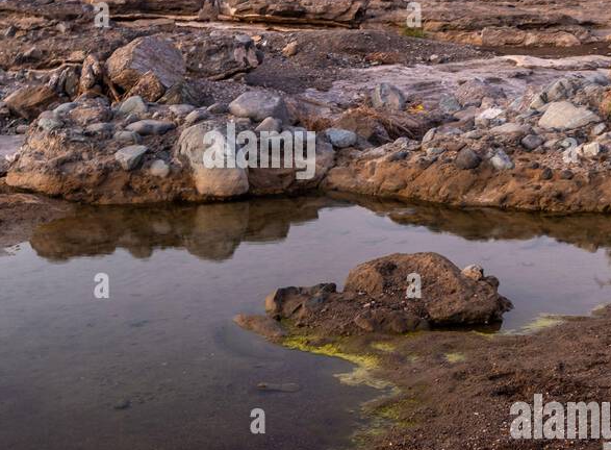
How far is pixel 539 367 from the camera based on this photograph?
474cm

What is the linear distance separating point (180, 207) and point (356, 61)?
857 centimetres

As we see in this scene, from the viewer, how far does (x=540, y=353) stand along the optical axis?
16.4 ft

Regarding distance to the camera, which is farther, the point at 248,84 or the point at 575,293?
the point at 248,84

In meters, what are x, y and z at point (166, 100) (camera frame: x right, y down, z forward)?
(-1.84, -1.64, 10.88)

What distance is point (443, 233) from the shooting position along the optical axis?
809 cm

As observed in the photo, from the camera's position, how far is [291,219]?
849cm

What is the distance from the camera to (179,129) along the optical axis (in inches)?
382

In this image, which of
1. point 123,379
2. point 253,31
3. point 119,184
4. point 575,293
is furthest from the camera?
point 253,31

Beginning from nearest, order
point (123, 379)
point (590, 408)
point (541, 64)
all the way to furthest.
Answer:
point (590, 408) < point (123, 379) < point (541, 64)

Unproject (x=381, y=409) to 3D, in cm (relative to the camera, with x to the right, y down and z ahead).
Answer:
(41, 100, 458)

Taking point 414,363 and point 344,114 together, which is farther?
point 344,114

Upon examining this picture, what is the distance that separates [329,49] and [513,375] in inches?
523

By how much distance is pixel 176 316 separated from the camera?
591cm

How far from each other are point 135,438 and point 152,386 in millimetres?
557

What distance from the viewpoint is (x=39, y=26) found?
14.8 m

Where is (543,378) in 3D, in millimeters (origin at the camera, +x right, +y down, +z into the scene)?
(1262, 813, 4546)

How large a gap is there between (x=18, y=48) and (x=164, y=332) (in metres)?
9.93

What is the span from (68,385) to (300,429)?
1.41m

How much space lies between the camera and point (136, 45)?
11695 mm

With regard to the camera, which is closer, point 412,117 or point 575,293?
point 575,293

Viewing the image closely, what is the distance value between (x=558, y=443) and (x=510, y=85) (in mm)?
11059

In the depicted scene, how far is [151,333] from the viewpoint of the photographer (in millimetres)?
5581
